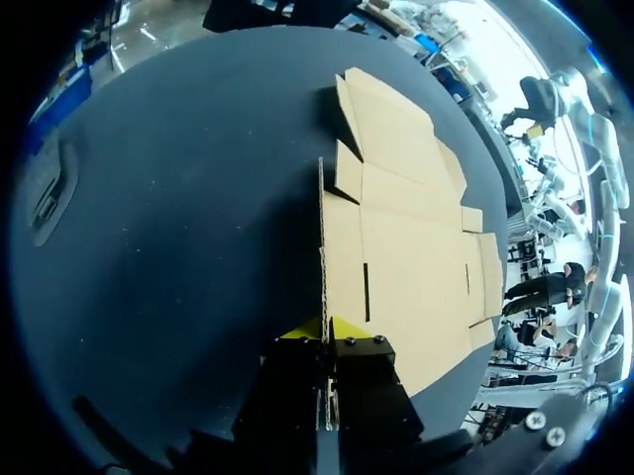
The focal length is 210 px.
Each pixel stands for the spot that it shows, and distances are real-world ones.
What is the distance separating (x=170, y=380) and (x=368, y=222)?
188mm

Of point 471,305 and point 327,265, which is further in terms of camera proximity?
point 471,305

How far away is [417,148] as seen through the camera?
24.1cm

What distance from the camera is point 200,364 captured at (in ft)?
0.305

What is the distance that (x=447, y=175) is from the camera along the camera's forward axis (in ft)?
0.883

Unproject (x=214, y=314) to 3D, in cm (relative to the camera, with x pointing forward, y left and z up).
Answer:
(10.5, 6.6, -4.1)

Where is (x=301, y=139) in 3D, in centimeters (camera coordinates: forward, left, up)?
(16.0, 2.1, 9.0)

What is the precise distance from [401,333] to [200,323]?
0.156 metres

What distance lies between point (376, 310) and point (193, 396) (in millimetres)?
149

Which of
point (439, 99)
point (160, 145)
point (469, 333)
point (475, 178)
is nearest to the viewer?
point (160, 145)

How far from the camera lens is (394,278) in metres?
0.173

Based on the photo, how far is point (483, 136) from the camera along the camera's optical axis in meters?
0.811

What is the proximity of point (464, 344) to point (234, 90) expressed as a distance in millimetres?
399

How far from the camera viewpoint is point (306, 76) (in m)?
0.184

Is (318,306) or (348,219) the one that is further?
(348,219)

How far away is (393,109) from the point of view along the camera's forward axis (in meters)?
0.241

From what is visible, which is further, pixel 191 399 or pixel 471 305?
pixel 471 305

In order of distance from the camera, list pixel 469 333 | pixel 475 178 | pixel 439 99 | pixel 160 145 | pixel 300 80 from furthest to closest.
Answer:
pixel 439 99 → pixel 475 178 → pixel 469 333 → pixel 300 80 → pixel 160 145

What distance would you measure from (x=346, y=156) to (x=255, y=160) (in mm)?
72

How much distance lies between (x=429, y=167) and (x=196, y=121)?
27.3cm

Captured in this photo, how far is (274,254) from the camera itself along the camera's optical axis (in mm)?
131

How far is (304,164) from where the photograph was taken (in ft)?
0.512

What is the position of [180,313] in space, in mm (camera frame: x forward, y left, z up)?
(96, 85, -40)
